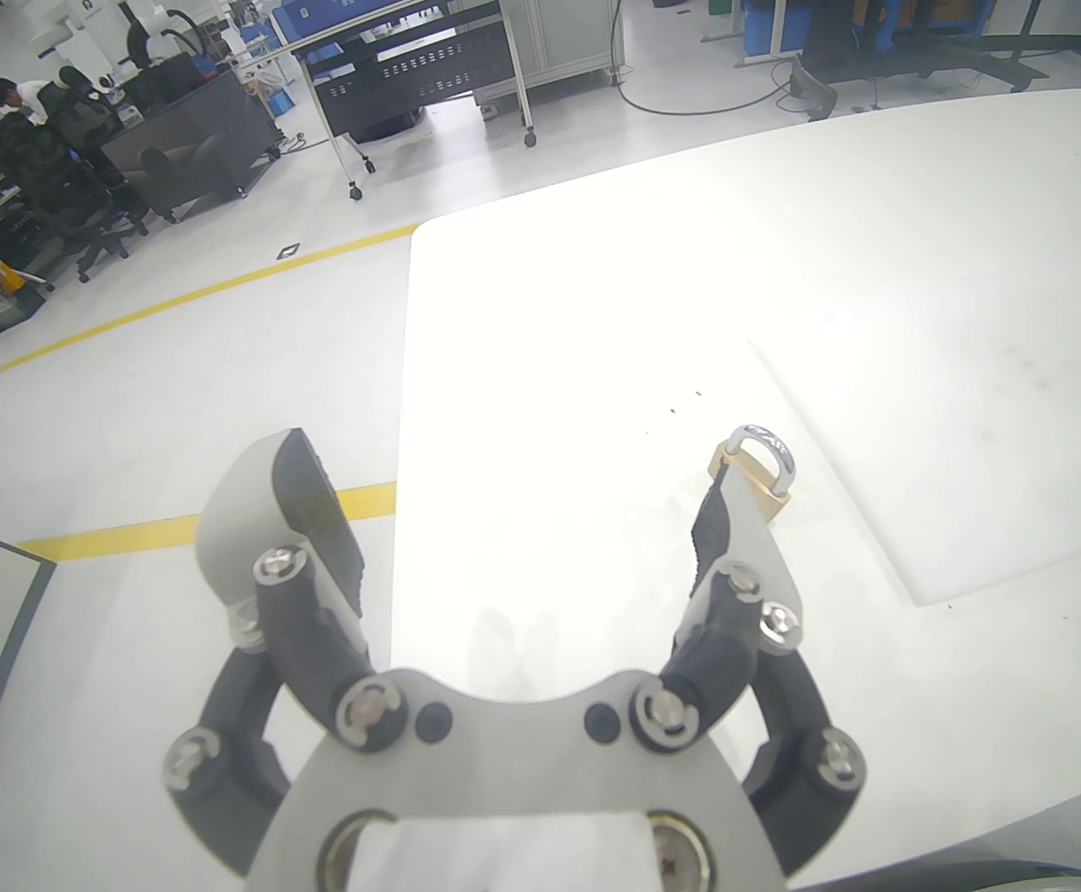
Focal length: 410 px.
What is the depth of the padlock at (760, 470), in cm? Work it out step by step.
Physical span ≈ 4.1 cm
Edge pixels: (725, 441), (790, 494)
Span in pixels = √((790 - 725)² + (494 - 441)²) = 84 px
Distance from the camera = focal length · physical span / span in pixels = 410 · 4.1 / 84 = 20.0 cm
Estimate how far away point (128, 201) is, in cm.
310.2
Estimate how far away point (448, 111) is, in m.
3.03
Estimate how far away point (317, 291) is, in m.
1.92
